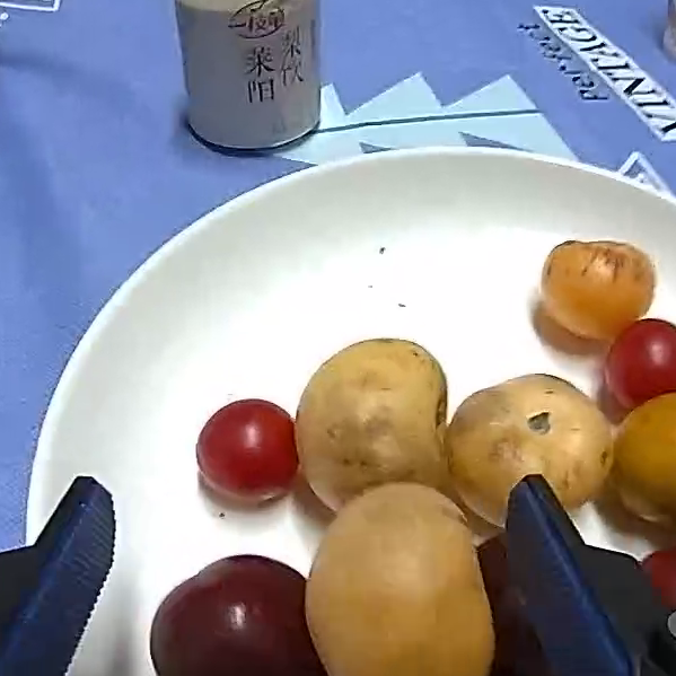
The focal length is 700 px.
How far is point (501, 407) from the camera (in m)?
0.17
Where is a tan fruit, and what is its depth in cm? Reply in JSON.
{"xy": [401, 602], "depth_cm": 11.9}
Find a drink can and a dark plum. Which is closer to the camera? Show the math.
Drink can: at (248, 49), depth ~ 27.7 cm
Dark plum: at (237, 641), depth ~ 12.5 cm
Compare the depths: 12.5 < 27.7
Closer to the camera: dark plum
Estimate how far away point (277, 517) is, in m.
0.18
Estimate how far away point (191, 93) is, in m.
0.31
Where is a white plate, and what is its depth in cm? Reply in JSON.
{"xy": [198, 331], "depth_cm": 21.4}
